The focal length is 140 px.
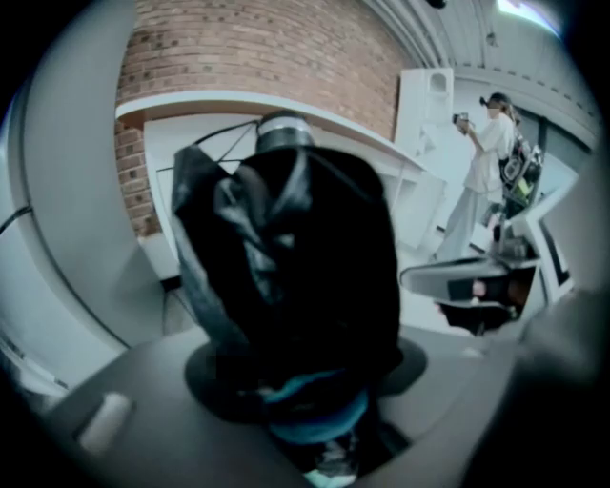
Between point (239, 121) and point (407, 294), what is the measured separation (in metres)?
1.064

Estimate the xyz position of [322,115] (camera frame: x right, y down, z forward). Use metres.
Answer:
(0.027, -0.211, 0.189)

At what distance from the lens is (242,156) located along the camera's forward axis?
0.208 meters

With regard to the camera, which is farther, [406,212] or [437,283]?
[406,212]

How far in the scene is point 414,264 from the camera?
0.992 metres

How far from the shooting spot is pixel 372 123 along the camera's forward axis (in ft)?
3.190

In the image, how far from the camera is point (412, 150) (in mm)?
1072

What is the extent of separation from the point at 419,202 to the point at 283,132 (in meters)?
1.018

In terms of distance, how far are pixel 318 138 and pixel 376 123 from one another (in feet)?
4.203

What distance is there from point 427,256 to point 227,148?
1578 millimetres

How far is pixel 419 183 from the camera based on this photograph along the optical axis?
704mm

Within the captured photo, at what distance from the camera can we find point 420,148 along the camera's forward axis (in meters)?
1.066

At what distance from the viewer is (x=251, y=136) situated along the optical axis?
0.198m

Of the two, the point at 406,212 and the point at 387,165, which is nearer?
the point at 387,165

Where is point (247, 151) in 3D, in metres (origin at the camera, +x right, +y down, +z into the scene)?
(-0.098, -0.156, 0.207)

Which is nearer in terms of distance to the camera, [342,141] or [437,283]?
[437,283]

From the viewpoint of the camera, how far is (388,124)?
1.077 meters

